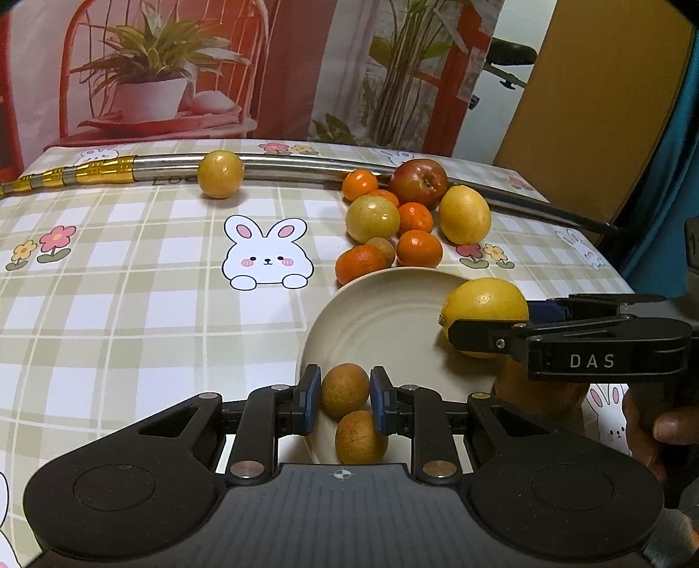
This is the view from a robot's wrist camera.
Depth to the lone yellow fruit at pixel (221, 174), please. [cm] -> I'd say 27 cm.
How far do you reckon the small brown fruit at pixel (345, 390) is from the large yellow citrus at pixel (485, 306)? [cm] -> About 10 cm.
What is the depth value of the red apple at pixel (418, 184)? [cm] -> The red apple at pixel (418, 184) sits about 31 cm away.
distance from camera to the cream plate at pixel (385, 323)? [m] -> Around 0.22 m.
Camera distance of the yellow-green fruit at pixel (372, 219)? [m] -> It's roughly 0.27 m from the lens.
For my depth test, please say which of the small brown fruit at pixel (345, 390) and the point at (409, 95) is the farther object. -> The point at (409, 95), I'd say.
